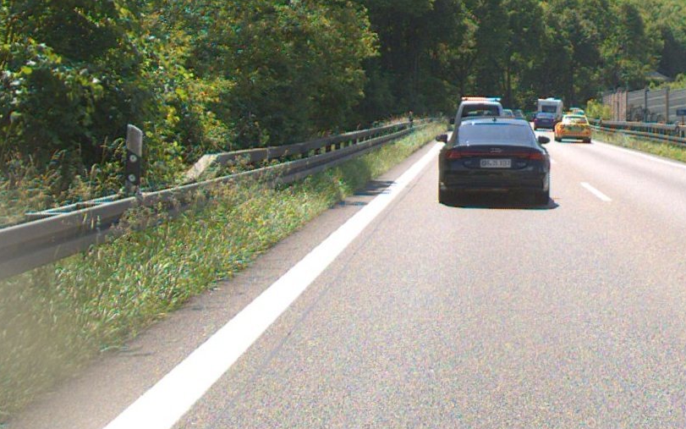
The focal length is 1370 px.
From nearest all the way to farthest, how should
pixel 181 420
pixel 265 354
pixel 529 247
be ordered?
1. pixel 181 420
2. pixel 265 354
3. pixel 529 247

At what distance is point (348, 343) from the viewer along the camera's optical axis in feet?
30.2

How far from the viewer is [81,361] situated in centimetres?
827

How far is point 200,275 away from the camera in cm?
1189

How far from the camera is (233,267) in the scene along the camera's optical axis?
42.5 feet

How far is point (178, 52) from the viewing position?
63.8ft

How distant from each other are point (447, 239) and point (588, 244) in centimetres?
168

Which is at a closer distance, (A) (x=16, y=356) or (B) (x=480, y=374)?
(A) (x=16, y=356)

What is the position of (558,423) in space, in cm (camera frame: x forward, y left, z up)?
(686, -108, -100)

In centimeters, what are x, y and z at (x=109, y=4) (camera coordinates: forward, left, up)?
(1530, 255, 220)

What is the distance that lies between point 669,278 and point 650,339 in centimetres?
356

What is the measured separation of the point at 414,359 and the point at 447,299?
2.82 metres

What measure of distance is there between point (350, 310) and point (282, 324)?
74 centimetres

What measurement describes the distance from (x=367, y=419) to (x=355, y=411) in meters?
0.19

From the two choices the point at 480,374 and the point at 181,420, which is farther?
the point at 480,374

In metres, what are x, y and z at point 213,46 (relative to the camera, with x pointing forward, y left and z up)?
(24.23, 2.25, 2.80)

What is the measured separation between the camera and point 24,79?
1405cm

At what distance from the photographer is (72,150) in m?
14.3

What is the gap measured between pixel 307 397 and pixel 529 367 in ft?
5.04

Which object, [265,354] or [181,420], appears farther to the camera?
[265,354]

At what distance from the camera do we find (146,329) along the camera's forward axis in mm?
9813

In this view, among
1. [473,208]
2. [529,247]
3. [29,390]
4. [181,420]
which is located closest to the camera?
[181,420]

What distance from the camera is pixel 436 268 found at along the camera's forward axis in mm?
13324
